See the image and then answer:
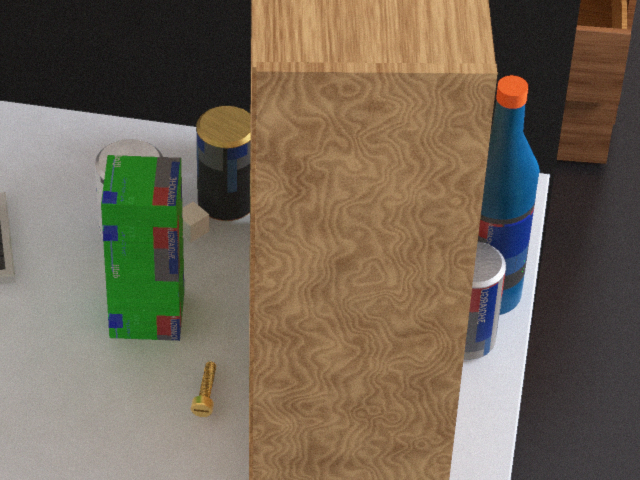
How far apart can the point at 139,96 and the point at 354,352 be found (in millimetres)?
1024

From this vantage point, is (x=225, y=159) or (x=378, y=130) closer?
(x=378, y=130)

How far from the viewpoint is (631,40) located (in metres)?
3.839

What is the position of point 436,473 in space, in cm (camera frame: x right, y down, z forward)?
(11.2, 22.5, 207.9)

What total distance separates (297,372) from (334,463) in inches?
5.50

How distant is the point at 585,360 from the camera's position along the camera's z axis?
331.7cm

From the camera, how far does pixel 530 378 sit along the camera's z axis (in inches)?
129.50

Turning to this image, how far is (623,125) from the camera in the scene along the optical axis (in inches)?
145.09

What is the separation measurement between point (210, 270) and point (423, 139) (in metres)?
0.653

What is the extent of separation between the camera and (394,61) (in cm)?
171.3

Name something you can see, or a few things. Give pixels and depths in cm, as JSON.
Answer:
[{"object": "block", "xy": [194, 222], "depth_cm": 237.8}, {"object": "can", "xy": [224, 162], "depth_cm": 234.7}]

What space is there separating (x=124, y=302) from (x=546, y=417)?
114.3 cm

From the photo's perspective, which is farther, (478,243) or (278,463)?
(478,243)

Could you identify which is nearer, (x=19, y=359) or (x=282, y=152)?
(x=282, y=152)

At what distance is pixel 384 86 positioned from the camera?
1.714 metres

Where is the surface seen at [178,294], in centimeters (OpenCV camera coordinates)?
(-14.7, 5.7, 224.1)

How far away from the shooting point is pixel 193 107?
288.8 cm

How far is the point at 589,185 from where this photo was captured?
3582mm
